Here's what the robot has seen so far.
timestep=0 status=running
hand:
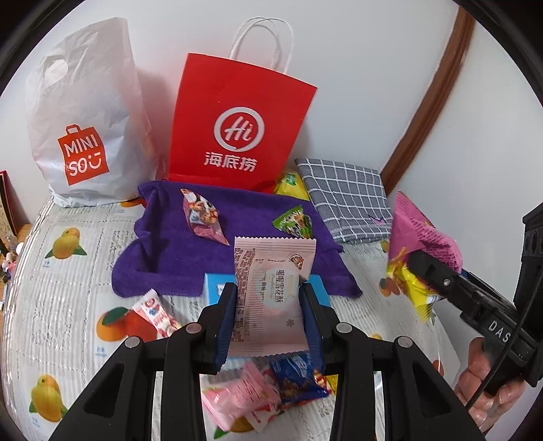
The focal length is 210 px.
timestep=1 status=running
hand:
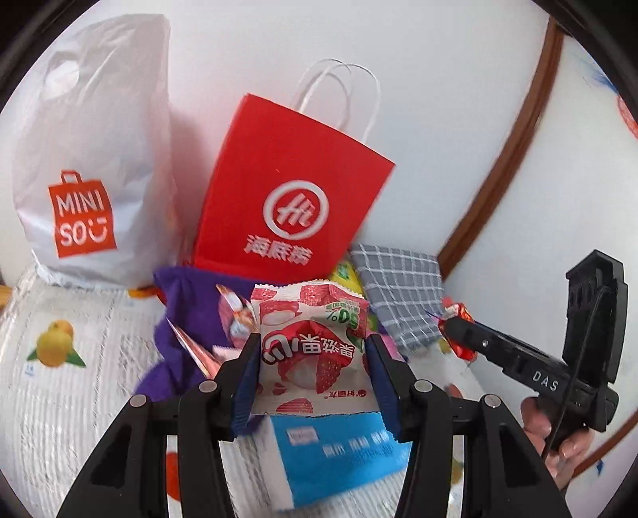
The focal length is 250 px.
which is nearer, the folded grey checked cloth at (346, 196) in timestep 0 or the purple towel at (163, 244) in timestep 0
purple towel
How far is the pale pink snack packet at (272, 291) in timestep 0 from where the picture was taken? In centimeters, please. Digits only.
10.5
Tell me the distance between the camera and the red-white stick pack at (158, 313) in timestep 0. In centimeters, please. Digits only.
20.5
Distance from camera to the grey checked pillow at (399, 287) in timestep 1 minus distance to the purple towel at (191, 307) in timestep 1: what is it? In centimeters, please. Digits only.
23.7
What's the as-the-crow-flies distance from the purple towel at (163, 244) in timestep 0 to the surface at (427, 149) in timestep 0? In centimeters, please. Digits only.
79.7
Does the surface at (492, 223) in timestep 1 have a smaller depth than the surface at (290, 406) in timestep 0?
no
